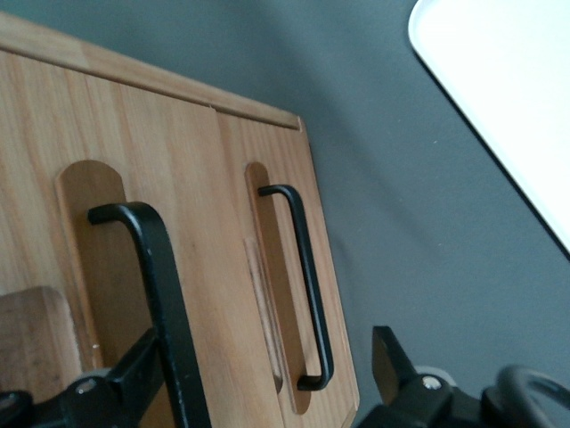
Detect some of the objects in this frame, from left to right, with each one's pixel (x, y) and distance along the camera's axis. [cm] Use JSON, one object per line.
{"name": "wooden cabinet", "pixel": [179, 146], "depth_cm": 20.7}
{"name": "white tray", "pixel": [505, 64], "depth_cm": 30.0}

